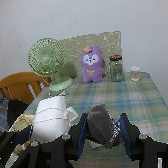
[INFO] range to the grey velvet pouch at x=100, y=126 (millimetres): 100
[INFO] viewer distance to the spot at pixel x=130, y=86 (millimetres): 514
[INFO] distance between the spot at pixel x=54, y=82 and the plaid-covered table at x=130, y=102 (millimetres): 528
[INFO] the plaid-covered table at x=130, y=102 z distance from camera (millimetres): 410
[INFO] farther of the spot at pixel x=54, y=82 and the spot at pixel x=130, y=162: spot at pixel x=54, y=82
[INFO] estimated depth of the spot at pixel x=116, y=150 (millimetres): 245
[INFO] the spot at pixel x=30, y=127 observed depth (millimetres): 136
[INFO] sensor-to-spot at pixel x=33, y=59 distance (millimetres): 523
